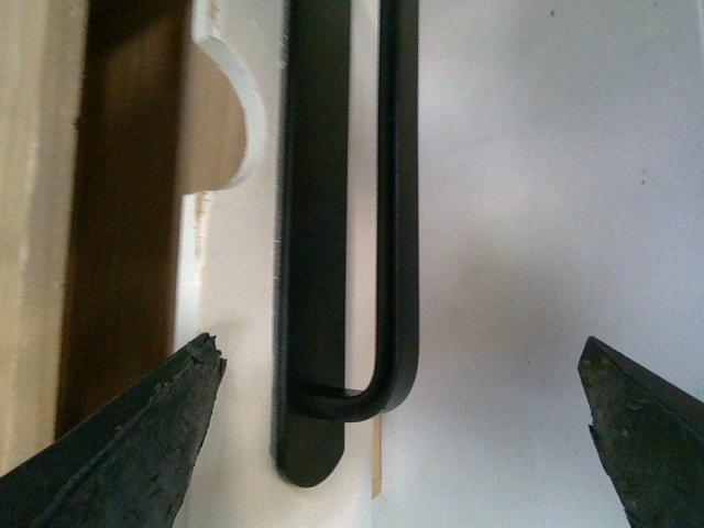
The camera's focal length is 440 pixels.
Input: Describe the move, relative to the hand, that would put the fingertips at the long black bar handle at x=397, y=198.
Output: 0.0 cm right, 3.1 cm up and 1.6 cm forward in the hand's frame.
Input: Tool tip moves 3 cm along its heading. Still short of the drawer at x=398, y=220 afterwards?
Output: no
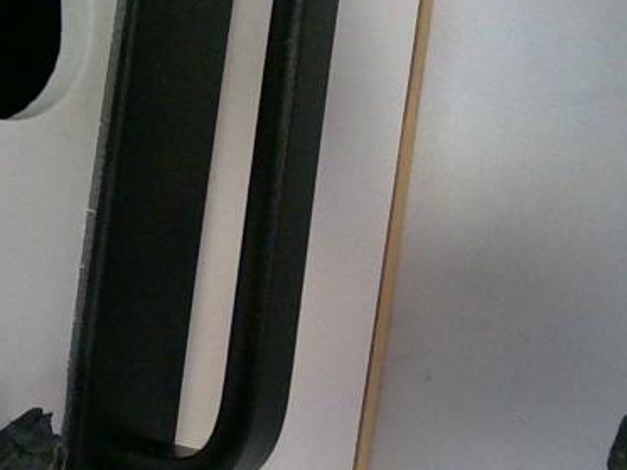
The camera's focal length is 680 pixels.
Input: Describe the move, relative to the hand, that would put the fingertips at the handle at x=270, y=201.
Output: 0.9 cm left, 2.6 cm up and 2.9 cm forward in the hand's frame.
